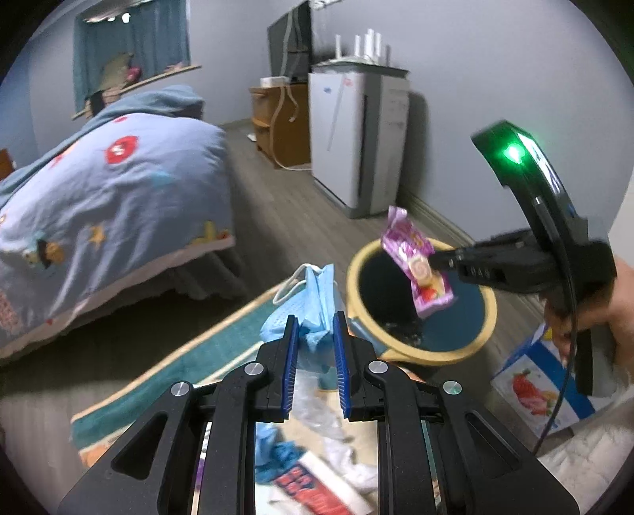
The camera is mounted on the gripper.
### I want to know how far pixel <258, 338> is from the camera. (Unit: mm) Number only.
333

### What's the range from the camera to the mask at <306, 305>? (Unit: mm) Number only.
138

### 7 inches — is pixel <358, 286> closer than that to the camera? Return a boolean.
False

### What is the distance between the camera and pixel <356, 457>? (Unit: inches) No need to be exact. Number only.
8

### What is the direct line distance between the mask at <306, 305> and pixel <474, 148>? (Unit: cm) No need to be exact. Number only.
79

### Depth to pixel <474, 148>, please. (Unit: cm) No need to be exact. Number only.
60

